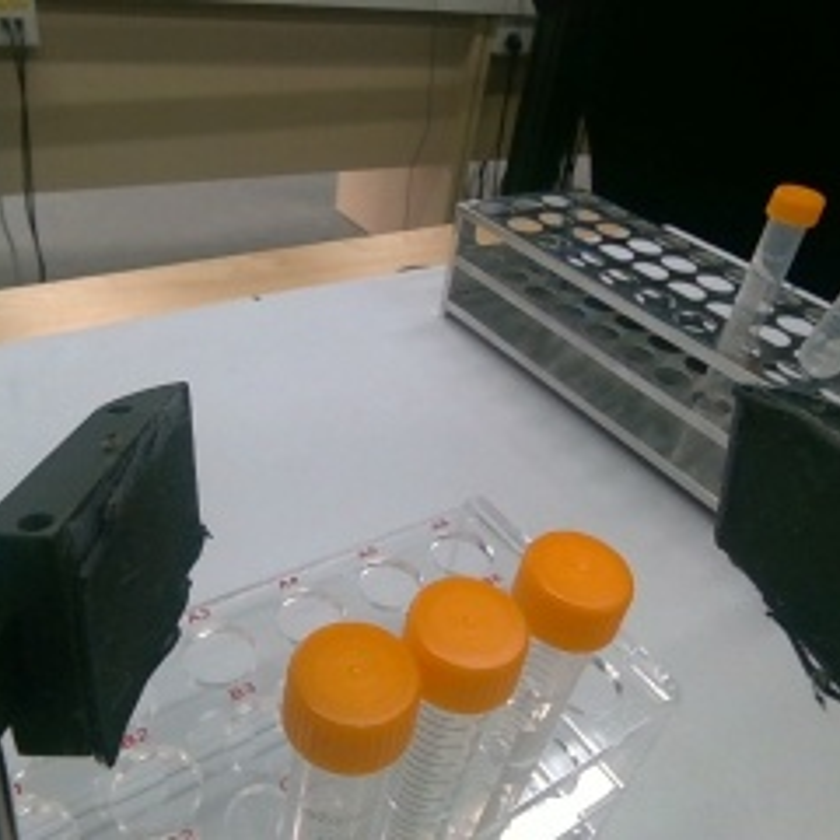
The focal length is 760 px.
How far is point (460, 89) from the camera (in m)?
1.781
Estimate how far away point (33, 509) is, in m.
0.068
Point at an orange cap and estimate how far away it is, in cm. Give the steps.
Location: (351, 684)
Opposite edges: (351, 624), (351, 775)
Size in pixels = 775 - 624 = 151 px
True size ≈ 2.2 cm
Depth = focal length × true size / size in pixels = 760 × 2.2 / 151 = 11.1 cm
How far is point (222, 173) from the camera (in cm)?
163.1
